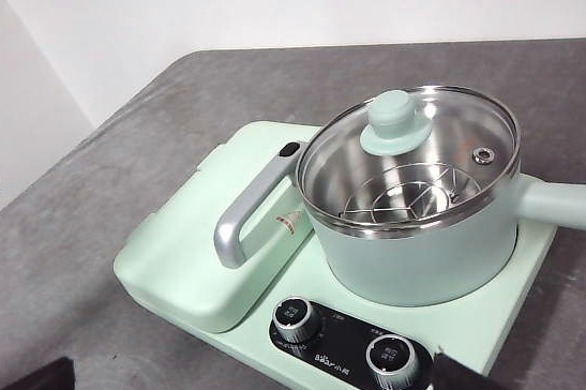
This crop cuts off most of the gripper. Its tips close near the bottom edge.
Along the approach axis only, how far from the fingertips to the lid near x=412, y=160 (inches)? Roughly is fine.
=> 10 inches
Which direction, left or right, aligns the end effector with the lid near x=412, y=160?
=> right
